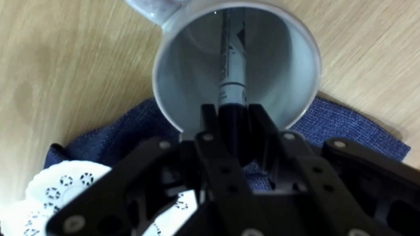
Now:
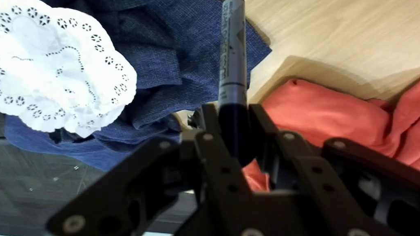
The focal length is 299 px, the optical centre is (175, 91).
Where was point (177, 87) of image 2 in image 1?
hidden
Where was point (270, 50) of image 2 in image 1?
[408, 148]
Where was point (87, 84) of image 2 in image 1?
out of view
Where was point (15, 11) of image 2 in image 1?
[64, 182]
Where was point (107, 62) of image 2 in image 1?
hidden
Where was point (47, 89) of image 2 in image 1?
out of view
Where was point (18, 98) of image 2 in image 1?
out of view
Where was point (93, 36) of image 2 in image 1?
hidden
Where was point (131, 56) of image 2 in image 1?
hidden
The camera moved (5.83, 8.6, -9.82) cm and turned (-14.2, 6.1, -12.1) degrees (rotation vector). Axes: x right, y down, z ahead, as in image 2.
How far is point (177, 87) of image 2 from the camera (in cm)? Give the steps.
Same point in image 1: hidden, so can't triangulate
Depth ≈ 49.2 cm
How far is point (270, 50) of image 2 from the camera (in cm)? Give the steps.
Same point in image 1: (408, 148)
Lens distortion: small
Without the rotation = (408, 148) rotated by (14.2, -6.1, 12.1) degrees = (347, 112)
Parallax in x = 347 - 270 = 77 px
Pixels from centre = 347 - 175 = 172 px
Depth = (focal length * move right - pixels from centre * move ahead) / parallax = (299 * 5.83 - 172 * (-9.82)) / 77 = (1743.17 - (-1689.04)) / 77 = 3432.21 / 77 = 44.6 cm
